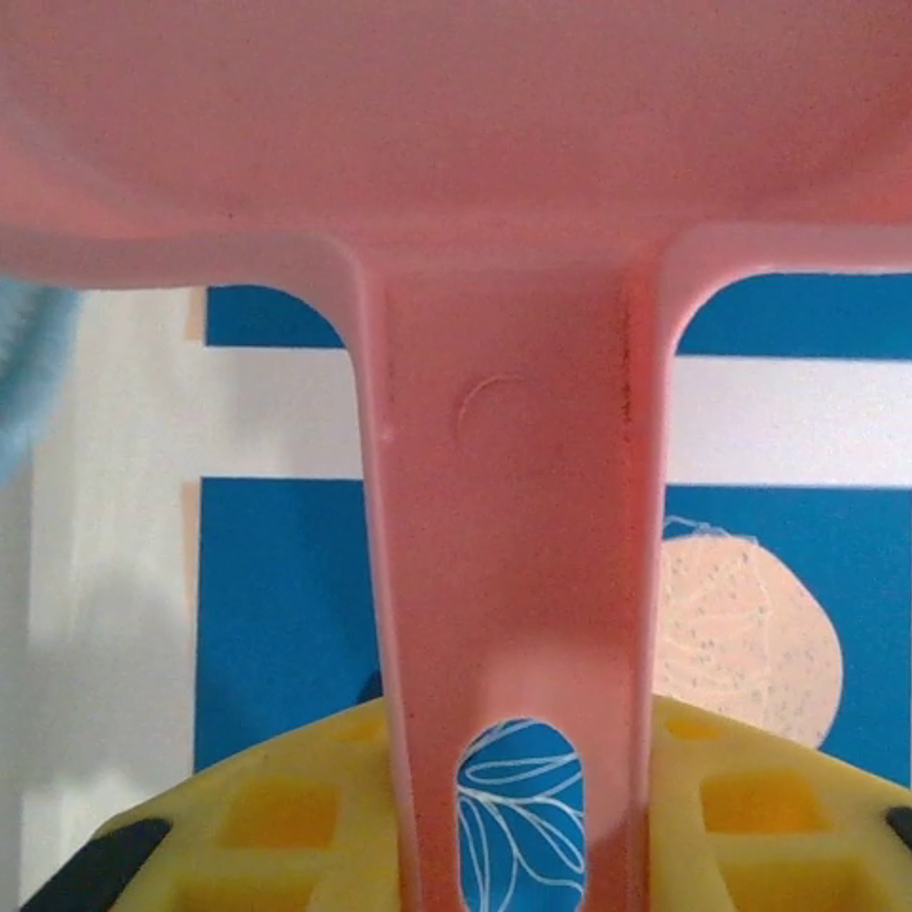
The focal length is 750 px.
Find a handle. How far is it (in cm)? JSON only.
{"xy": [510, 379], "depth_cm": 6.7}
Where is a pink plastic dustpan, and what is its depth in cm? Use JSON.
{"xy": [510, 189], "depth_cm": 9.2}
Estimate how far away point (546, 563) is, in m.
0.071
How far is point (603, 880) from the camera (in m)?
0.075
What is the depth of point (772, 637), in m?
0.645
